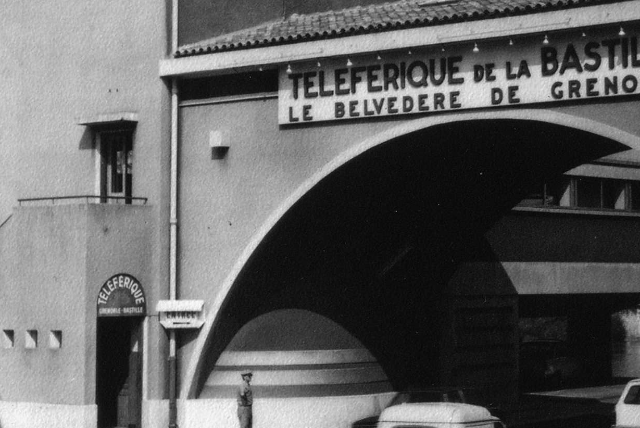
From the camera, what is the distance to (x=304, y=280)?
28811 mm

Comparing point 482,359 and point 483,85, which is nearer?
point 483,85

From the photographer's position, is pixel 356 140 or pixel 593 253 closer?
pixel 356 140

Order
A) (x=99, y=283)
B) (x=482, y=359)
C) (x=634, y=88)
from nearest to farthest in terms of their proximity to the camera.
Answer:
(x=634, y=88)
(x=99, y=283)
(x=482, y=359)

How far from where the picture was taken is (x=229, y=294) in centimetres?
2758

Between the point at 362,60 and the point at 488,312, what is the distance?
1149 centimetres

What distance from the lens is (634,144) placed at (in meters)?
21.5

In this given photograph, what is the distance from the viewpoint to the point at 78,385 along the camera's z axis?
27199mm

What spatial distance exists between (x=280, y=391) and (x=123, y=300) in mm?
3959

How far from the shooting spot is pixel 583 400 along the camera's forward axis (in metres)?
37.4

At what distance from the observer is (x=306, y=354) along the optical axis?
95.3 feet

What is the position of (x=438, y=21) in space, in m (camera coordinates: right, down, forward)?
(2.13, -3.47, 23.77)

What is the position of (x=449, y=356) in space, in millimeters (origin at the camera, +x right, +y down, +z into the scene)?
(3228, 3572, 33105)

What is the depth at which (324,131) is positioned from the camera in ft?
84.9

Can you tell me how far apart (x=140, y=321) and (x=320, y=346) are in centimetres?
399

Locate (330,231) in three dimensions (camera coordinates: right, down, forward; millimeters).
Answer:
(236, 385, 28492)

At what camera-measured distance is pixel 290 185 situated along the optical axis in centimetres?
2638

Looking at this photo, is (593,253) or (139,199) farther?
(593,253)

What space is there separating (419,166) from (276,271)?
380 cm

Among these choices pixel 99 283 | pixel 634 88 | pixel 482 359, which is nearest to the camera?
pixel 634 88

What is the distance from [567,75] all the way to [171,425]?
37.4 feet

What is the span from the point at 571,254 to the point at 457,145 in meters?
12.3

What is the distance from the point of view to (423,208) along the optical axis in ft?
99.3
